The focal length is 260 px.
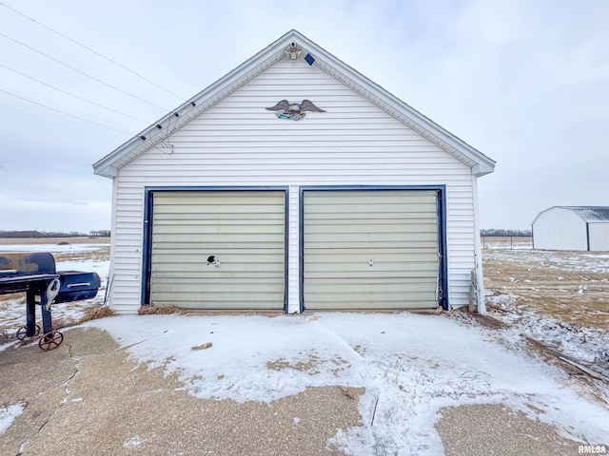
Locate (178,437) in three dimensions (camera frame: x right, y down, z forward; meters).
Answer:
(-1.08, 1.80, 2.26)

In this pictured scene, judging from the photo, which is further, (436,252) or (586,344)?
(436,252)

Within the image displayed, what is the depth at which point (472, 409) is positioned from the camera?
2617mm

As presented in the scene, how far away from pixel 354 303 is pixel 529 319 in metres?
3.54

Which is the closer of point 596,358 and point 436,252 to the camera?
point 596,358

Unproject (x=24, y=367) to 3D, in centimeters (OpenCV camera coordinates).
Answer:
(-371, 185, 349)

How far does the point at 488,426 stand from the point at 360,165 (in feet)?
16.0

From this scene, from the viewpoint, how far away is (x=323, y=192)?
19.9 feet

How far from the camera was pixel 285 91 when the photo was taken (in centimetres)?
616

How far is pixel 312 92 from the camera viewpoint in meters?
6.14

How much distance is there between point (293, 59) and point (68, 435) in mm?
7112

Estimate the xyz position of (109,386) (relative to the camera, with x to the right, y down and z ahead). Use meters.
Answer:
(-2.26, 1.84, 3.06)

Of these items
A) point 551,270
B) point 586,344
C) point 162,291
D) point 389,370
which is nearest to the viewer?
point 389,370

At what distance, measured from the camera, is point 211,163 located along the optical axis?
603cm

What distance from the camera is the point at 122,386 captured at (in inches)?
120

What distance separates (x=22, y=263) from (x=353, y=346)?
5350mm

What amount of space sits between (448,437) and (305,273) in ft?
12.9

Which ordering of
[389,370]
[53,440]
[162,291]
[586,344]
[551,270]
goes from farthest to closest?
1. [551,270]
2. [162,291]
3. [586,344]
4. [389,370]
5. [53,440]

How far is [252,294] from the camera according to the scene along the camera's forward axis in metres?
5.95

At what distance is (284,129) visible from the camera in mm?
6078

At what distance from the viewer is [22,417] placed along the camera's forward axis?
2.52 meters

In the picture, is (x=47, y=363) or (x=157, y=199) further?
(x=157, y=199)

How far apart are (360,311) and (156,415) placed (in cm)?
431
